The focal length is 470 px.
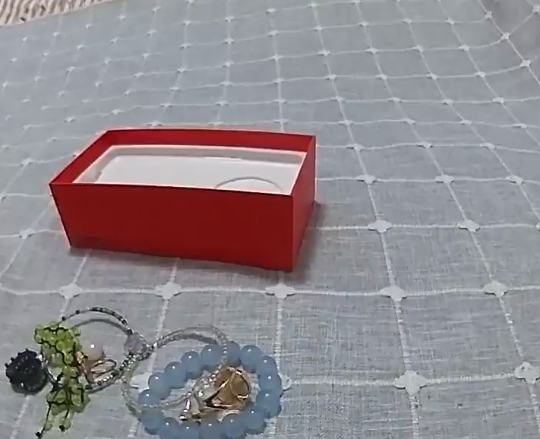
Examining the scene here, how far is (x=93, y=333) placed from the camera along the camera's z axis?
0.887 ft

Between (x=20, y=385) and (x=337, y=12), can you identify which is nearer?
(x=20, y=385)

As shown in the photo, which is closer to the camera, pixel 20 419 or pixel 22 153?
pixel 20 419

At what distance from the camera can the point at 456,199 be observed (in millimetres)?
370

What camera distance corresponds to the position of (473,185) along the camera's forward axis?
1.267 ft

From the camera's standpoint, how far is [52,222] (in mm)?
378

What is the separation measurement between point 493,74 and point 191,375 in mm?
591

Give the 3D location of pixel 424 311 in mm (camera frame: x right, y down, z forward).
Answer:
(95, 53, 269)

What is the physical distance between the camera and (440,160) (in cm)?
42.7

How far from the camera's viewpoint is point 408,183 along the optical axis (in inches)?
15.54

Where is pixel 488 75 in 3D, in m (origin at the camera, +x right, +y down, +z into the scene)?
(0.309, -0.219, 0.596)

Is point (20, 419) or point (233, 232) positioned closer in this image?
point (20, 419)

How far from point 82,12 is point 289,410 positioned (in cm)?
94.1

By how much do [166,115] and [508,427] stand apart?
501 mm

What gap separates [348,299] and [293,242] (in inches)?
2.03

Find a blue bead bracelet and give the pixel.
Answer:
(207, 432)

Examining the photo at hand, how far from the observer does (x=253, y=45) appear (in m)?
0.72

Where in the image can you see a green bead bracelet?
(61, 377)

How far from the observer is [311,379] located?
232 millimetres

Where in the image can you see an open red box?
(183, 218)
